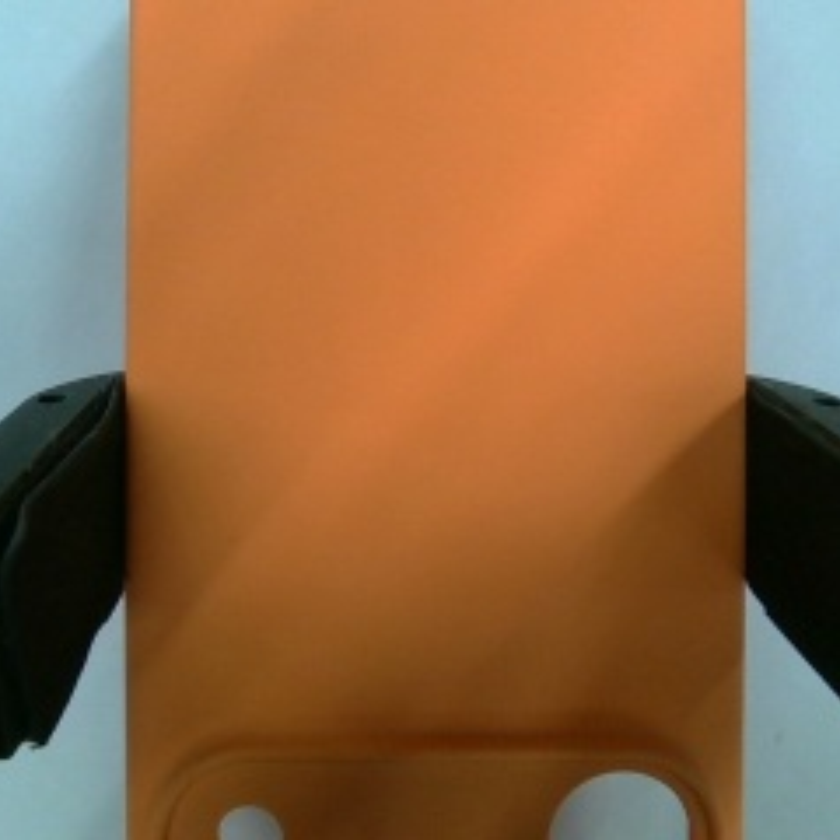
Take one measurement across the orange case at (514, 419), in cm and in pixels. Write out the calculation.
Actual span ~ 6.8 cm
Edges: (134, 419), (740, 419)
Span in the image = 740 - 134 = 606 px
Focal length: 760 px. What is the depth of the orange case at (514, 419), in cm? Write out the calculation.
Depth = focal length * actual span / span in the image = 760 * 6.8 / 606 = 8.5 cm
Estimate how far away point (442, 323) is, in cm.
8.4
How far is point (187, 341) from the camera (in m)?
0.085
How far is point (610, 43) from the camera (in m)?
0.085
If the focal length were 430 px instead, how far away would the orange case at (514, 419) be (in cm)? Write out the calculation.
Depth = focal length * actual span / span in the image = 430 * 6.8 / 606 = 4.8 cm
